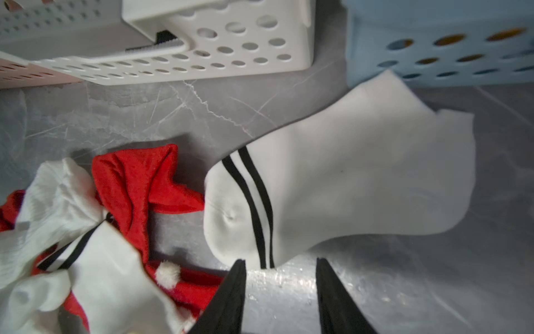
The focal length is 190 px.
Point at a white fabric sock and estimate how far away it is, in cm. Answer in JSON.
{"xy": [370, 167], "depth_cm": 11.8}
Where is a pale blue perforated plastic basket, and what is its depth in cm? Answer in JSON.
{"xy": [453, 42], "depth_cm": 6.4}
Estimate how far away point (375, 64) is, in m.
0.083
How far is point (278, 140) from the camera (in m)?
0.132
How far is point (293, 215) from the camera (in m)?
0.130
